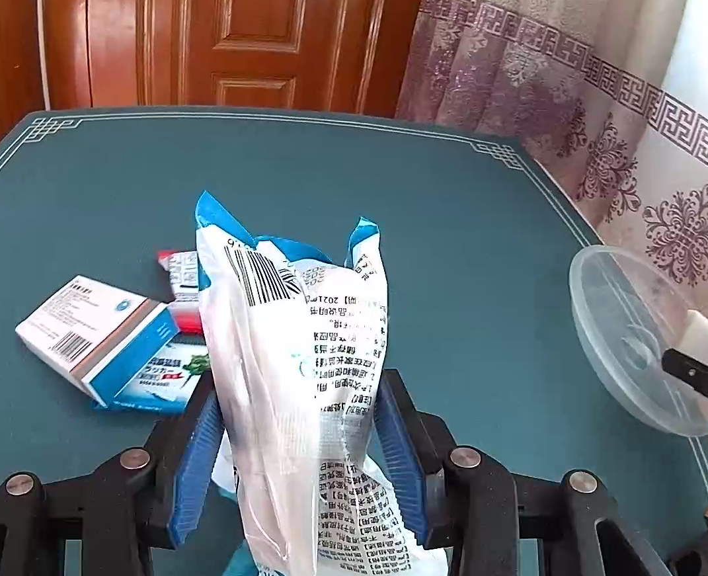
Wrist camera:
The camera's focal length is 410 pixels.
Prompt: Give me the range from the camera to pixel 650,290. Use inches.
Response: About 14.7 in from the camera.

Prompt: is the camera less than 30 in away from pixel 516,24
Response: Yes.

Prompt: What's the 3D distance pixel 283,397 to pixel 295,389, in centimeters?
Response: Straight line: 0.4 cm.

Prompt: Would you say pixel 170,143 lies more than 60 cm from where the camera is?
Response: No.

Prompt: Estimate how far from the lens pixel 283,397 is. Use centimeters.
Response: Its depth is about 9.5 cm.

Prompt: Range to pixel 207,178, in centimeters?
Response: About 37.4 cm from the camera.

